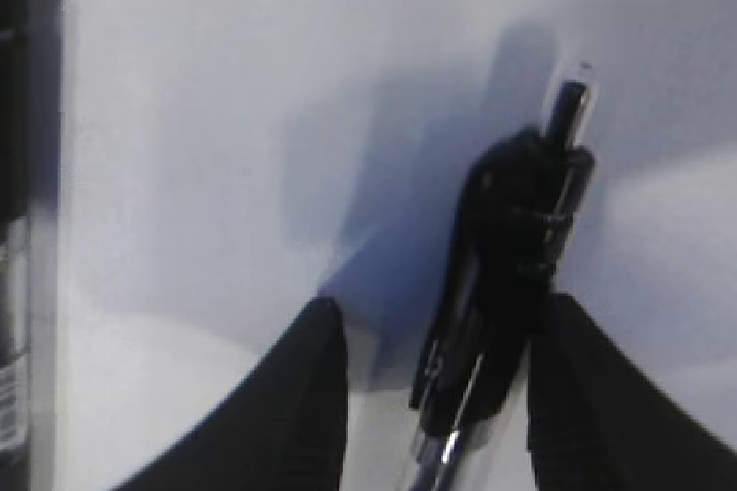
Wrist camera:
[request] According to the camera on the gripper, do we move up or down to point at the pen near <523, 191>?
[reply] up
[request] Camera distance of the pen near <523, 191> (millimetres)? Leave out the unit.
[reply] 105
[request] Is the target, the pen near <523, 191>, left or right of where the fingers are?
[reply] right
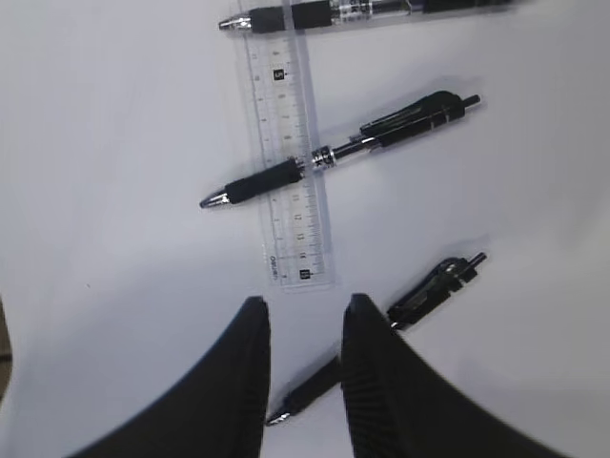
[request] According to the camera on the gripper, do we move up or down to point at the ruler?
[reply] up
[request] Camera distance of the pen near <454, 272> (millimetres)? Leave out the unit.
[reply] 238
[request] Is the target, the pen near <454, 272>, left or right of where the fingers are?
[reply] right
